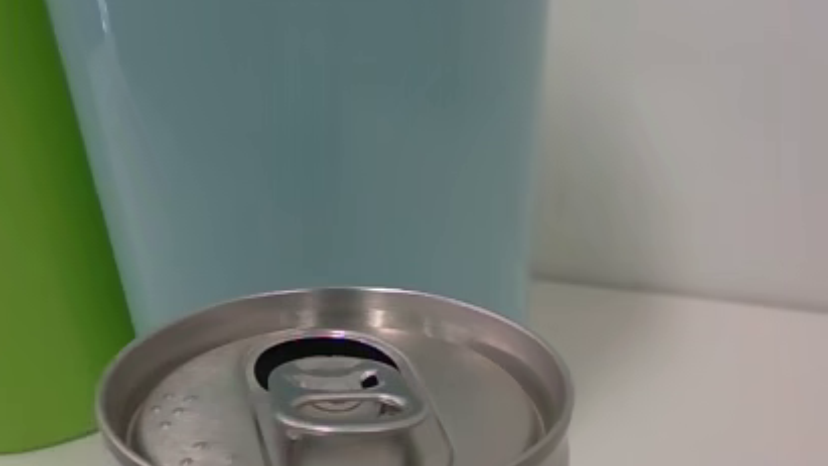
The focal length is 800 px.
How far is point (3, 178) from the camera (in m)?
0.289
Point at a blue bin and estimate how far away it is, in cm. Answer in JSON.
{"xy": [323, 47], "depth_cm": 19.1}
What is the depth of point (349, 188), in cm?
21.3
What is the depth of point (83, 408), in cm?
34.8
